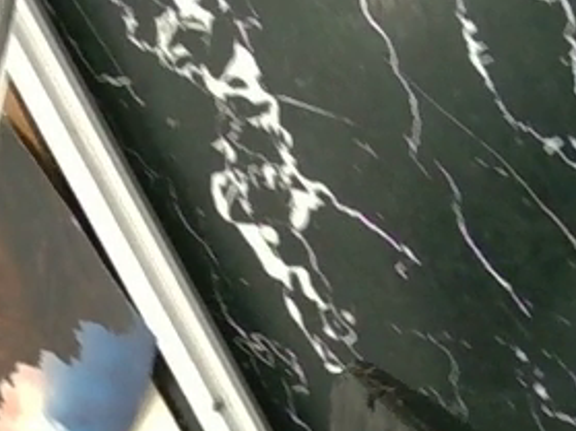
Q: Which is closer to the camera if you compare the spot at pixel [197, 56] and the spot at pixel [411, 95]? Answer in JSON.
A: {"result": "spot at pixel [411, 95]"}
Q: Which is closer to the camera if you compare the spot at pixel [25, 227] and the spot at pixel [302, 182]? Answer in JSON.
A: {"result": "spot at pixel [302, 182]"}
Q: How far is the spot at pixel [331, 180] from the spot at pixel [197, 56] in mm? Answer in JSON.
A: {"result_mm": 69}
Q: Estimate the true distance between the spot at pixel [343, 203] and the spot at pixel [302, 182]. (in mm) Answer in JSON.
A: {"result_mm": 19}
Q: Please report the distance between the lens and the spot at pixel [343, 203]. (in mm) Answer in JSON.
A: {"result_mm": 317}
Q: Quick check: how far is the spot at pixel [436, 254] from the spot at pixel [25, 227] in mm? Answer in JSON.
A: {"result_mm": 242}
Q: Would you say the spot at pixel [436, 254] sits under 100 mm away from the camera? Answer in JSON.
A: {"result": false}
